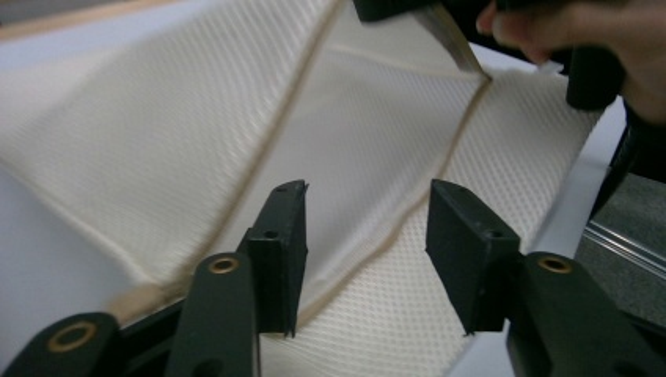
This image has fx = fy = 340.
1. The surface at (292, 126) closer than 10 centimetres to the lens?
No
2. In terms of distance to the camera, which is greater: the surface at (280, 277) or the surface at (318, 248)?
The surface at (318, 248) is more distant.
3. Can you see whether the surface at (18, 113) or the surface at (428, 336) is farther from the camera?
The surface at (18, 113) sits farther back.
